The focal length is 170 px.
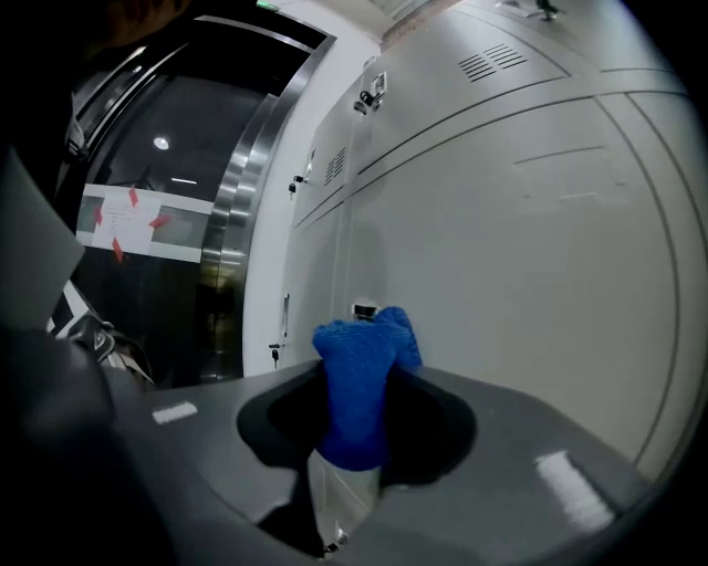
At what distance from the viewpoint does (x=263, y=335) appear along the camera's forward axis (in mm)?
411

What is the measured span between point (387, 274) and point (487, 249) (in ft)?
0.269

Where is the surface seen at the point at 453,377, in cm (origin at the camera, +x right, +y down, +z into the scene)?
(4.8, 4.8, 6.8)

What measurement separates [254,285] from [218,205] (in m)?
0.388

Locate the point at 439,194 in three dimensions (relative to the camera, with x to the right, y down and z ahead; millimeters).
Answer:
(66, -67, 113)

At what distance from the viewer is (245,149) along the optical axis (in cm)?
52.3

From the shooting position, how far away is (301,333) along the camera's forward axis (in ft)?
0.963

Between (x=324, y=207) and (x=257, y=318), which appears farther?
(x=257, y=318)

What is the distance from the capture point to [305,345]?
272mm

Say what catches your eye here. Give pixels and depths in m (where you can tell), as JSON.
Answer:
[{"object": "dark glass door", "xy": [170, 224]}, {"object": "pale locker door", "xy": [531, 275]}, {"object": "blue cloth", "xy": [357, 381], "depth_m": 0.081}]

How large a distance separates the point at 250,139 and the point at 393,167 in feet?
2.584

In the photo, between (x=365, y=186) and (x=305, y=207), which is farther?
(x=305, y=207)

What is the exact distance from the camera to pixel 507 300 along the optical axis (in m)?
0.073

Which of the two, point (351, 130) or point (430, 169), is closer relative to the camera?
point (430, 169)

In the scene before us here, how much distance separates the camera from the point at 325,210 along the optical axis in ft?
0.909

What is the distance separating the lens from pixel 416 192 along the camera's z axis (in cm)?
13.1

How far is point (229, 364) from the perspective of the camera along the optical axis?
13.94 inches

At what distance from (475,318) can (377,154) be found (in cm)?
20.9
